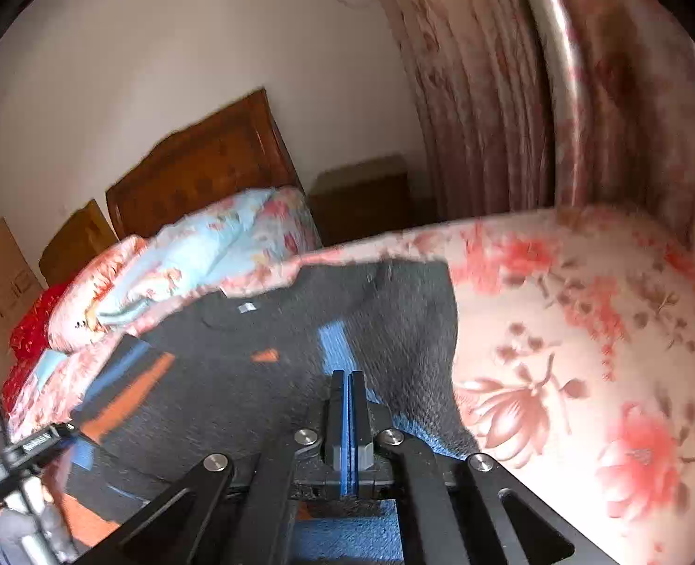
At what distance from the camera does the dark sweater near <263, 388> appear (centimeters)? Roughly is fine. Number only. 19
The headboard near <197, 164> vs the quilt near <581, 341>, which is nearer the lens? quilt
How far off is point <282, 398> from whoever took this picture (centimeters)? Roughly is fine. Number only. 18
